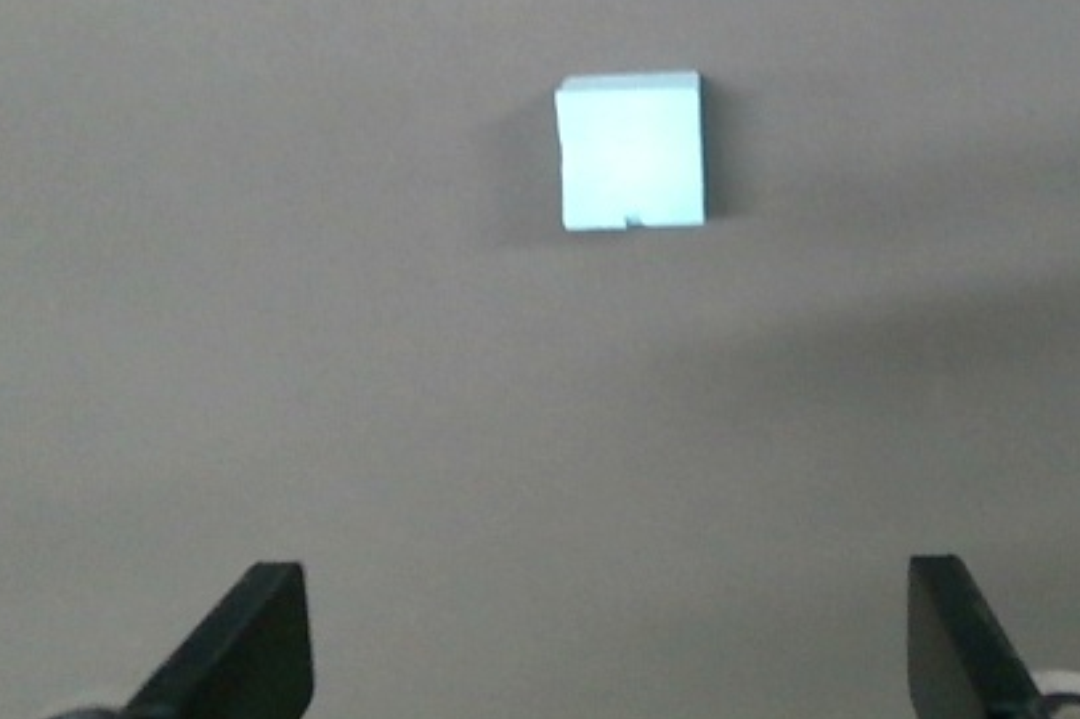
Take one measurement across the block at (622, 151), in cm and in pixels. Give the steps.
Real size: about 5.8 cm
Opposite edges: (563, 154), (701, 148)
Size in the image = sqrt((701 - 563)^2 + (154 - 148)^2) = 138 px
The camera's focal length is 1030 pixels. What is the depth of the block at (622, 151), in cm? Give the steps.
Distance from the camera = focal length * real size / size in the image = 1030 * 5.8 / 138 = 43.3 cm
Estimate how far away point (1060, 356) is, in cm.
52.2
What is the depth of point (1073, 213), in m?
0.503
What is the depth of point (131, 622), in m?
0.562
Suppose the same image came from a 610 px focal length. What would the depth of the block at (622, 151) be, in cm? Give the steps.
Distance from the camera = focal length * real size / size in the image = 610 * 5.8 / 138 = 25.6 cm
